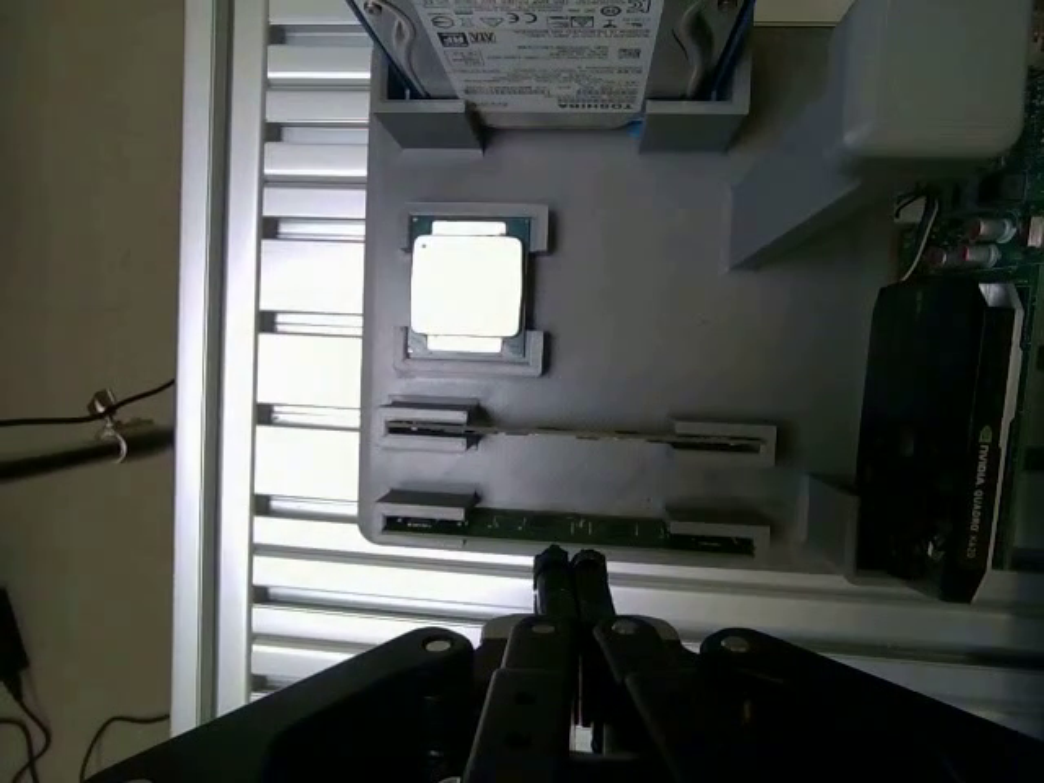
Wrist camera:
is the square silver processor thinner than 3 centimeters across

no

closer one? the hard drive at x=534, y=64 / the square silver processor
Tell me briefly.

The hard drive is the nearer one.

